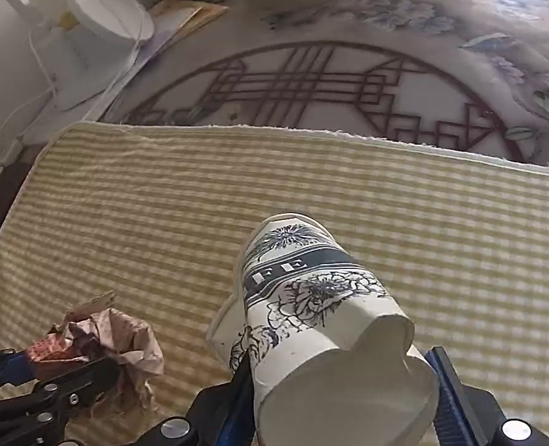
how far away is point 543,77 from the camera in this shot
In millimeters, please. roughly 296 mm
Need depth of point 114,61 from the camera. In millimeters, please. roughly 479 mm
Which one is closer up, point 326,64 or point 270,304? point 270,304
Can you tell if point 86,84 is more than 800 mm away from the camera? no
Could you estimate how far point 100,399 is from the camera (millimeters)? roughly 180 mm
